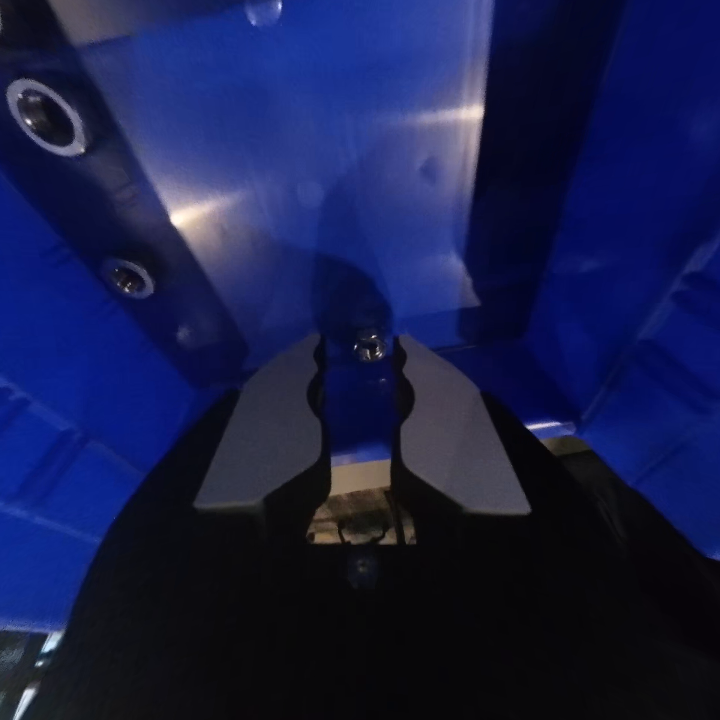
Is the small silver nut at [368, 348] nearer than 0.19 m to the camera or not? yes
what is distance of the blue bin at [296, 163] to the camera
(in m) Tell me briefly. Roughly 0.098 m.
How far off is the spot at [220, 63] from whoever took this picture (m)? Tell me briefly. Around 0.081 m.
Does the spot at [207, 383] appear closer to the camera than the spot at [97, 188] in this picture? no
